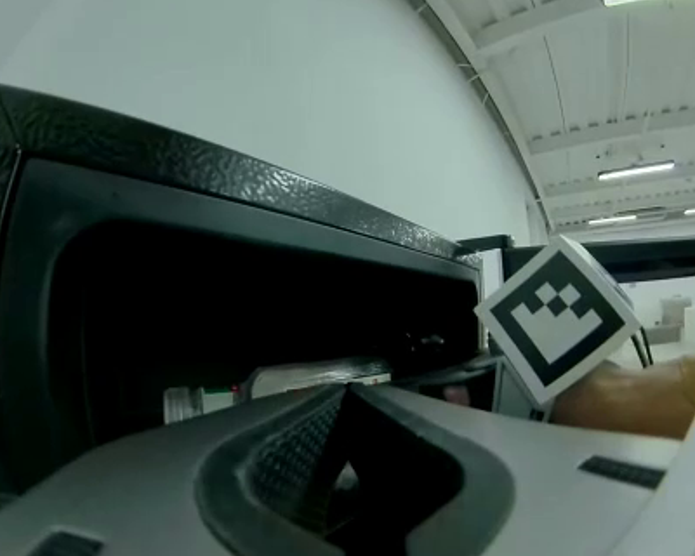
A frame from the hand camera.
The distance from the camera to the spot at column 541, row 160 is 107.4 in.
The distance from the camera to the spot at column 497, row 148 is 80.2 in.
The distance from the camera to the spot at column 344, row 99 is 24.7 in.
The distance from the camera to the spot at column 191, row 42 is 12.9 in.
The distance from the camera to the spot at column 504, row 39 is 48.9 in.
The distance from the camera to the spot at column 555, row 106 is 75.4 in.
